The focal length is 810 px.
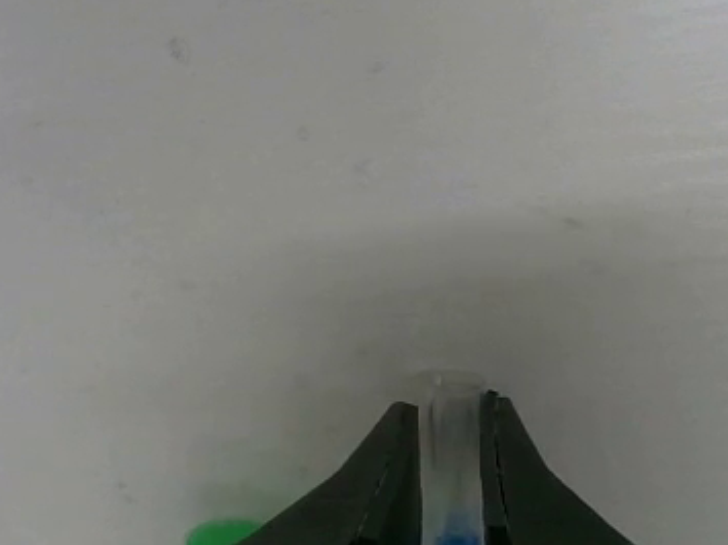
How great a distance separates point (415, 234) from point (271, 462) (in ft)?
0.187

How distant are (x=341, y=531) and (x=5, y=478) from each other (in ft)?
0.435

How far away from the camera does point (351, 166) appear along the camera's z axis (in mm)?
151

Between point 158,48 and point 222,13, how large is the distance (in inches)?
0.57

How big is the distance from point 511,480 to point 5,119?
0.423 feet

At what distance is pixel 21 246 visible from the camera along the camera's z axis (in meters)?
0.179

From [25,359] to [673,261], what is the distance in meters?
0.136

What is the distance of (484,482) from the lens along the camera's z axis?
3.99 inches

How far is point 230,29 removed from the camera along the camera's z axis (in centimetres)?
15.4

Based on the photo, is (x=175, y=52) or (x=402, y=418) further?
(x=175, y=52)

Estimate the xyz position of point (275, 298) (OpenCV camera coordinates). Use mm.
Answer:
(-17, 5, 161)

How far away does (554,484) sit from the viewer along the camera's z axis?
9.8cm

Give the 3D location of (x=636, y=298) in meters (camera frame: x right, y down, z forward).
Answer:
(0.048, 0.004, 0.137)

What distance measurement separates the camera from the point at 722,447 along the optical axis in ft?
0.447

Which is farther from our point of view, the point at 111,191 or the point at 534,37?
the point at 111,191

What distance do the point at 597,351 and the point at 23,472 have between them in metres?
0.131

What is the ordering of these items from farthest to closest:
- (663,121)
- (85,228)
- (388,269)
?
(85,228) → (388,269) → (663,121)

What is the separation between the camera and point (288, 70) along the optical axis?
0.152m

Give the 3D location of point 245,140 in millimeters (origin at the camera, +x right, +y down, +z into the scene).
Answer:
(-22, -24, 157)

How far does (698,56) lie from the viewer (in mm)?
127

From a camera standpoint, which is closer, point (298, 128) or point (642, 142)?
point (642, 142)

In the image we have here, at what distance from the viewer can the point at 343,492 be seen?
9.9cm

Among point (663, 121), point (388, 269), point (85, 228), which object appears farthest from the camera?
point (85, 228)
